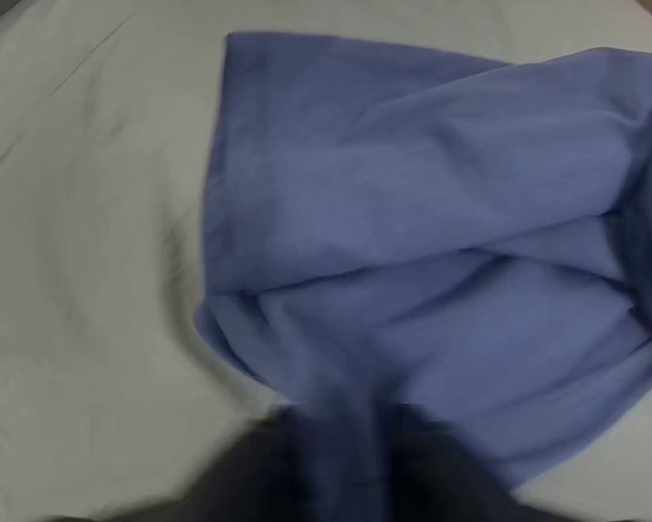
Query: what is distance of pixel (170, 315) to the camera
Report lengths in centimeters.
Result: 13 centimetres
Query: What's the 3D distance pixel (407, 231) to pixel (500, 12)? Report lengths in centimeters.
Result: 30 centimetres
Query: Looking at this photo, is pixel (576, 339) or pixel (500, 12) farther from where the picture was taken?
Result: pixel (500, 12)
Query: If you measured straight from pixel (126, 256) to pixel (170, 315) with a ruler, what would you get? Report lengths in centimeters.
Result: 4 centimetres
Query: Can you tell if pixel (404, 8) is more than 60 centimetres away from the camera?
Result: no
Query: How far from pixel (576, 339) is pixel (404, 8)? Report lengths in centimeters.
Result: 28 centimetres
Query: For this image, determine the depth of pixel (126, 256). Report lengths in centimeters.
Result: 14 centimetres
